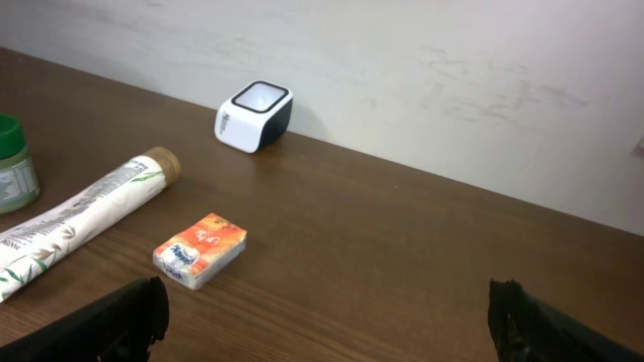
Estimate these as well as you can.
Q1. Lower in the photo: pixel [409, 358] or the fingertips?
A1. Pixel [409, 358].

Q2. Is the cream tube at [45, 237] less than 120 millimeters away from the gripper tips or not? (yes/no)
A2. No.

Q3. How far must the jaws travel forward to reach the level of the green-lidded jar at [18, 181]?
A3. Around 215 millimeters.

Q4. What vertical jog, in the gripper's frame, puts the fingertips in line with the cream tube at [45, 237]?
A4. Down 87 millimeters.

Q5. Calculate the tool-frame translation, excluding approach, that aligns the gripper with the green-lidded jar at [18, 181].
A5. Left 297 millimeters / down 62 millimeters.

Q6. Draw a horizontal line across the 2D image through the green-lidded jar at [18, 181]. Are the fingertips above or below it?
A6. Below.

